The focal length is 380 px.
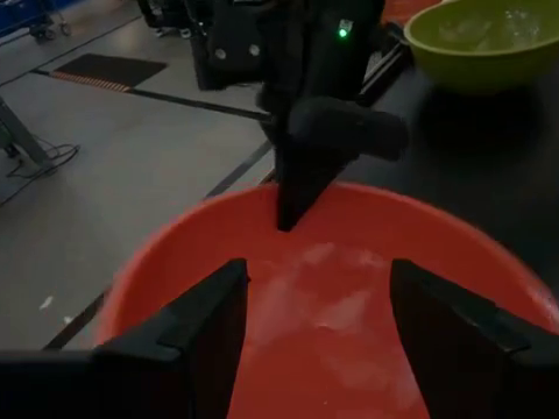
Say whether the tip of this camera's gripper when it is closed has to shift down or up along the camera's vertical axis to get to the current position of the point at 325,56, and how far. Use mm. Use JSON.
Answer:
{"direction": "up", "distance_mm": 108}

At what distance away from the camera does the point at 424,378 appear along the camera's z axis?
0.279 feet

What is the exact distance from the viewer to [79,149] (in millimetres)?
2515

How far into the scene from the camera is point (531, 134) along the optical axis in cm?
40.6

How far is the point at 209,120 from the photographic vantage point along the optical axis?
240.1 centimetres

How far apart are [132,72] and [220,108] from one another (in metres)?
1.35

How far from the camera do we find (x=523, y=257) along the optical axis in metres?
0.30

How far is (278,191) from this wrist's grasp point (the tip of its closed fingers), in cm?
15.7

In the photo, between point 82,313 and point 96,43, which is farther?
point 96,43

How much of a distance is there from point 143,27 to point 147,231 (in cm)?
347.2

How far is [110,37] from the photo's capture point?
4.30 metres

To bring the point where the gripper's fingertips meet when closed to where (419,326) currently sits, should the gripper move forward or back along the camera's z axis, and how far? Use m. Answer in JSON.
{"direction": "back", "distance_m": 0.023}

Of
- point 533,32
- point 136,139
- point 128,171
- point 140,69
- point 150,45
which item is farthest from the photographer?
point 150,45

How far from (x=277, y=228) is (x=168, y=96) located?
280.4cm

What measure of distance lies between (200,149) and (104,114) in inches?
44.82

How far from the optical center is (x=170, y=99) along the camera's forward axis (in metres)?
2.76

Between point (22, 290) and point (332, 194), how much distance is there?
1.86m

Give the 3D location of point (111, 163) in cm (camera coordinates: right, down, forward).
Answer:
(-100.9, -27.6, 229.6)

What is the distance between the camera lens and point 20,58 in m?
4.36

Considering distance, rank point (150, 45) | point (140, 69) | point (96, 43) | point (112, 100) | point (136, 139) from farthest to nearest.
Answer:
point (96, 43), point (150, 45), point (140, 69), point (112, 100), point (136, 139)

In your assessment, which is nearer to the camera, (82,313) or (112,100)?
(82,313)

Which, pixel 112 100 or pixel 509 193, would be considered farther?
pixel 112 100

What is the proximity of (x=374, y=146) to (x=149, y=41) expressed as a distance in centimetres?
432.6

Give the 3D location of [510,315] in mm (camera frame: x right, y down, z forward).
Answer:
(44, 20, 70)

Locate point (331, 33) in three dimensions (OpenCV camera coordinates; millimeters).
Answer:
(30, -100, 214)

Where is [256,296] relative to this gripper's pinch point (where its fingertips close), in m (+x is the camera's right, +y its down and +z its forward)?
(-0.030, 0.043, 0.166)

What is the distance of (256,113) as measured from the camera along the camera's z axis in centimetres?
229.1
